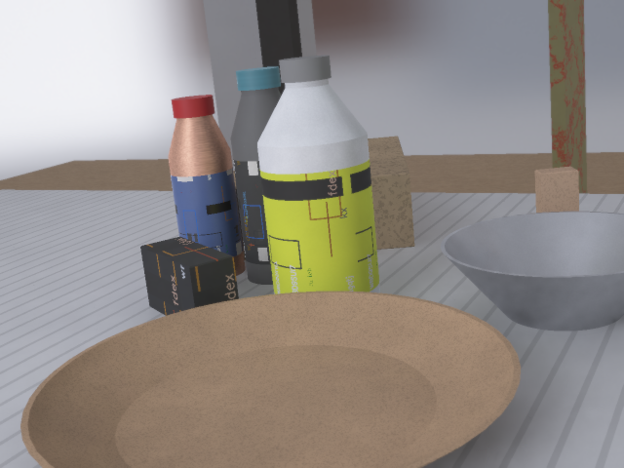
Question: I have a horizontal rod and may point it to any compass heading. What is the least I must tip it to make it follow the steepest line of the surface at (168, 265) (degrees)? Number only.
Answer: 90

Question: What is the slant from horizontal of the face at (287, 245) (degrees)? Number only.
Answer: 90

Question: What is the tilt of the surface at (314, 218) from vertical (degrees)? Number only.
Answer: 0

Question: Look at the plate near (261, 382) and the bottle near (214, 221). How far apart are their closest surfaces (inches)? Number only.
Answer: 5

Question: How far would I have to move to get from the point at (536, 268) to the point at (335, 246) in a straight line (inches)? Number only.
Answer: 5

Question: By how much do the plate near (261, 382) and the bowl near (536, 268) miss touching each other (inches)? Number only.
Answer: 1

